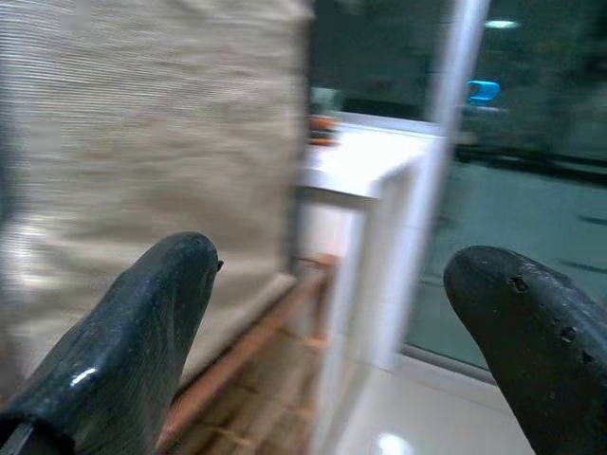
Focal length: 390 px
1. How far is the point at (x=329, y=340) from the point at (x=65, y=345), in centimetres?
Looks like 74.8 centimetres.
2. What's the z-distance of the point at (x=363, y=441) from the camera, in centimetres?
Estimated at 100.5 centimetres.
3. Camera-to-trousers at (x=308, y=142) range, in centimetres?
This photo doesn't show any trousers.
